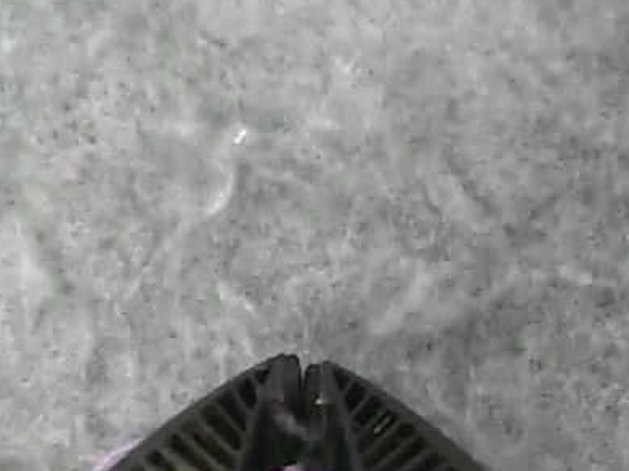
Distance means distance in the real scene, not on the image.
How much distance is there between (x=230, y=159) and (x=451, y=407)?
0.064 meters

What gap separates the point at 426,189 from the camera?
14.0 cm

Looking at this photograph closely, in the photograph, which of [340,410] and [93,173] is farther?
[93,173]

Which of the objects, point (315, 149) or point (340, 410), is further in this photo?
point (315, 149)

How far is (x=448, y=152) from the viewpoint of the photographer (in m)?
0.141

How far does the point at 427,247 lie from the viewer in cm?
13.8

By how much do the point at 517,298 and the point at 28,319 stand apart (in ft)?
0.306

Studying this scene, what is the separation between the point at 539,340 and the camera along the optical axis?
134mm

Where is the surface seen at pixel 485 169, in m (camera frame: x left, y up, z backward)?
(-0.033, 0.013, -0.140)

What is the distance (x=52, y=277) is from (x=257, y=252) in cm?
3.9

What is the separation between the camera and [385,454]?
0.108 m

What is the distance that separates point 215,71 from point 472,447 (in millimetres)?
88

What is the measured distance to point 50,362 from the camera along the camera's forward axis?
0.140m

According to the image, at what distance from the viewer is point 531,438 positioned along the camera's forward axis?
13.1 centimetres

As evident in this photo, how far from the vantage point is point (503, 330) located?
135 mm

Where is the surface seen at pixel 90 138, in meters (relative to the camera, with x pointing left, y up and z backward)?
(0.044, 0.019, -0.146)

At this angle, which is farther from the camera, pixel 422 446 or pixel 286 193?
pixel 286 193

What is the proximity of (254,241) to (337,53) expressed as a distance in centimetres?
4.1

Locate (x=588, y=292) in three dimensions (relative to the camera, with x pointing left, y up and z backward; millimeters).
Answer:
(-52, -11, -135)

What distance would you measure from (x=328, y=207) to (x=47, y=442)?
68 mm

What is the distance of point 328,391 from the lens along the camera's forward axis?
120 mm
